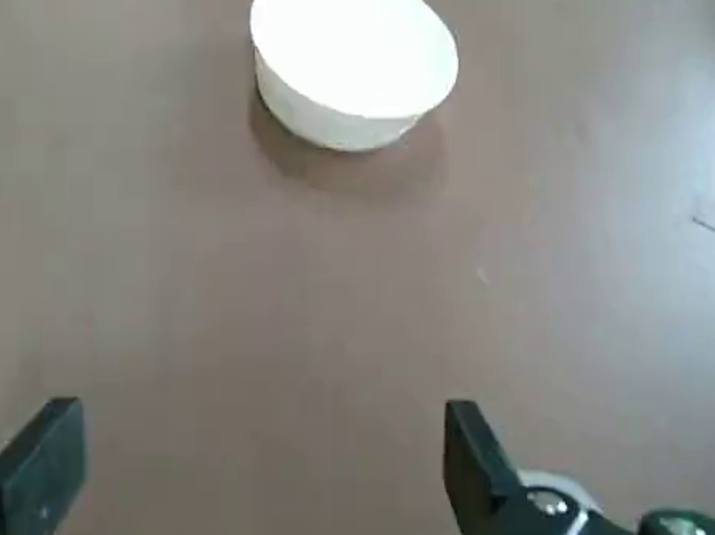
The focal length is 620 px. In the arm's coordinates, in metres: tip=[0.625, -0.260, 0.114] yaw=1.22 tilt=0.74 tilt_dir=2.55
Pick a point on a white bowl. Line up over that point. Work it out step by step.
White bowl: at (354, 56)
Going straight down, the gripper lands at: (226, 483)
Error right in the picture ≈ 0.056 m
Error up in the picture ≈ 0.228 m
Picture right, in the arm's axes = (cos(yaw), sin(yaw)) = (cos(1.22), sin(1.22)) = (0.344, 0.939)
Picture up, in the arm's axes = (-sin(yaw), cos(yaw)) = (-0.939, 0.344)
Move = error right * picture right + error up * picture up = 0.056 * (0.344, 0.939) + 0.228 * (-0.939, 0.344) = (-0.195, 0.131) m
Goal = tip + move = (0.625, -0.260) + (-0.195, 0.131) = (0.430, -0.129) m
Distance to move = sqrt((-0.195)^2 + 0.131^2) = 0.235 m
Lined up to begin with (within 0.02 m)? 0.235 >= 0.02, so no
